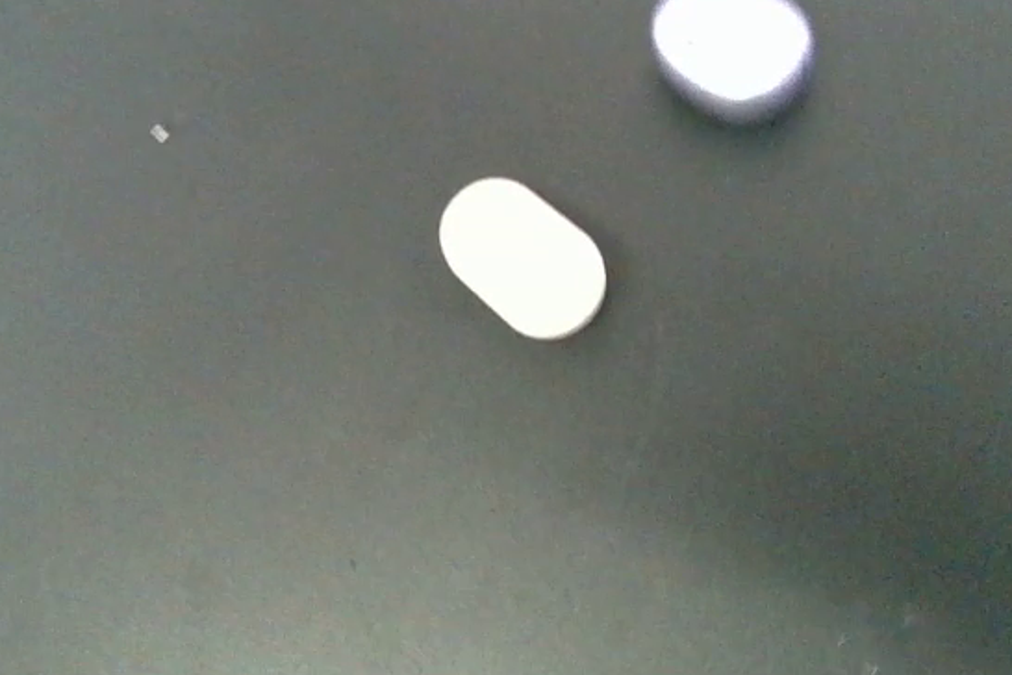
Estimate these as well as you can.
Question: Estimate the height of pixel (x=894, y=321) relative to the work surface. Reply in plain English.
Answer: It's 0.0 cm up.

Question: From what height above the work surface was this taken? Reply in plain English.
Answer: It's 25.9 cm up.

